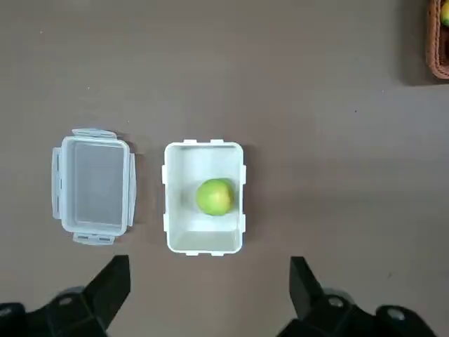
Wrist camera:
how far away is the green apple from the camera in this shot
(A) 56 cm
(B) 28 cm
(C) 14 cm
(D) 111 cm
(A)
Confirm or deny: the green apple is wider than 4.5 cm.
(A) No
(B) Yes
(B)
